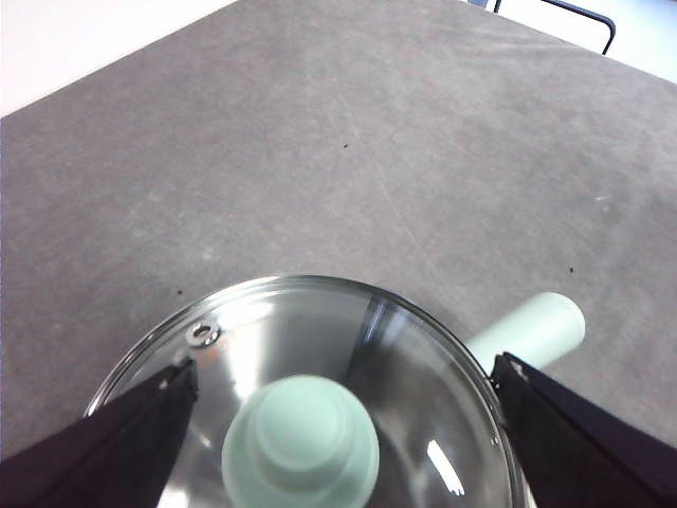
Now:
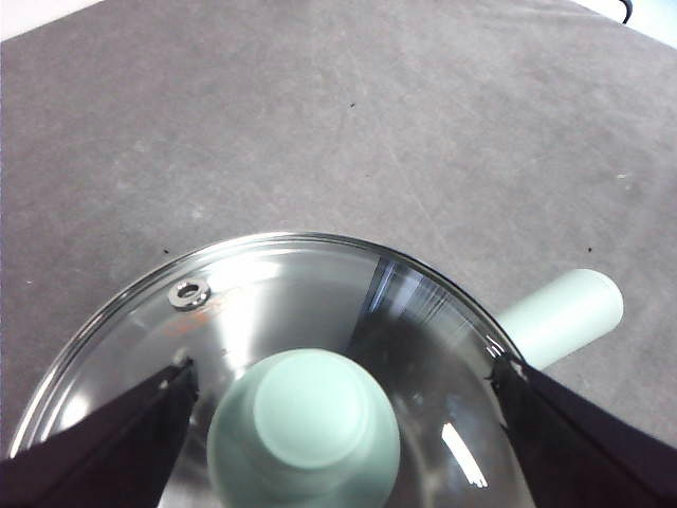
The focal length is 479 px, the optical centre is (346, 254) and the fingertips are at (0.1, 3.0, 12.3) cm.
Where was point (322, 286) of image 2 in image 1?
[318, 321]
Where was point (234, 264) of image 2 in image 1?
[239, 305]
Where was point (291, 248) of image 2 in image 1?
[289, 289]
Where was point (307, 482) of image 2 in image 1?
[300, 481]
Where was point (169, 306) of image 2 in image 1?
[187, 345]
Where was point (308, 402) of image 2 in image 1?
[299, 417]
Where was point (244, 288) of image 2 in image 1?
[250, 326]
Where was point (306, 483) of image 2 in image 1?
[299, 482]
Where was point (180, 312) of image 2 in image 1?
[196, 350]
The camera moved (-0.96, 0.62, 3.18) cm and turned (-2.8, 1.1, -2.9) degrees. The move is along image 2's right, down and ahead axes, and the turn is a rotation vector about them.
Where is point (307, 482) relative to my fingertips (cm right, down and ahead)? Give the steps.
Same point in image 1: (300, 481)
Lens distortion: small
Without the rotation = (300, 481) rotated by (2.8, -1.1, 2.9) degrees = (281, 451)
Shift in y = 451 - 482 = -31 px
Pixels from centre = 451 - 254 = 197 px
Depth = (focal length · move down - pixels from centre · move ahead) / shift = (479 · 0.62 - 197 · 3.18) / (-31) = (296.98 - 626.46) / (-31) = -329.48 / (-31) = 10.6 cm
Right of the camera = (x - centre x) · depth / focal length = (307 - 346) · 10.6 / 479 = -0.9 cm
Down from the camera = (y - centre y) · depth / focal length = (482 - 254) · 10.6 / 479 = 5.0 cm
From the fingertips = (right, down, depth) - fingertips = (-0.9, 5.0, 10.6) - (0.1, 3.0, 12.3) = (-1.0, 2.0, -1.7) cm
Between the fingers? maybe
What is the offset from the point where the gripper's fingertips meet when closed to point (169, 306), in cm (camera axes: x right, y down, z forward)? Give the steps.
Same point in image 1: (187, 345)
Lens distortion: small
Without the rotation = (187, 345) rotated by (2.8, -1.1, 2.9) degrees = (174, 313)
Shift in y = 313 - 306 = 7 px, too small to triangulate
Depth ≈ 15.7 cm
Right of the camera = (x - centre x) · depth / focal length = (169 - 346) · 15.7 / 479 = -5.8 cm
Down from the camera = (y - centre y) · depth / focal length = (306 - 254) · 15.7 / 479 = 1.7 cm
From the fingertips = (right, down, depth) - fingertips = (-5.8, 1.7, 15.7) - (0.1, 3.0, 12.3) = (-5.9, -1.3, 3.4) cm
Between the fingers? no
